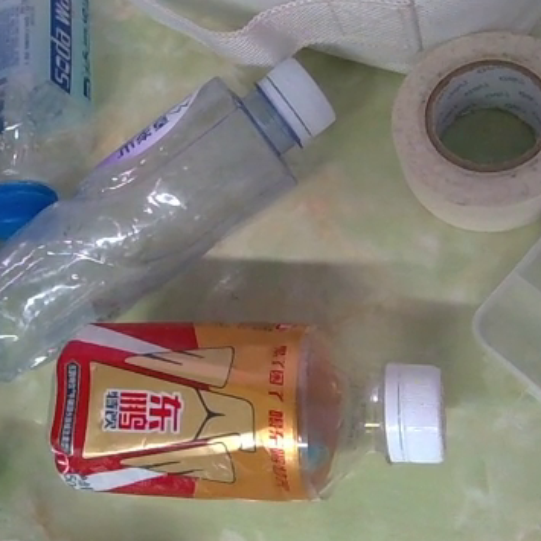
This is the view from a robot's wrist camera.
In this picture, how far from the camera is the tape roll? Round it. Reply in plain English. From the lens, the tape roll is about 23cm away.
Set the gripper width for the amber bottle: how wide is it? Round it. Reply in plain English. The breadth of the amber bottle is about 5cm.
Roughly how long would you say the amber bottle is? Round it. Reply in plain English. Measured end to end, the amber bottle is approximately 13cm.
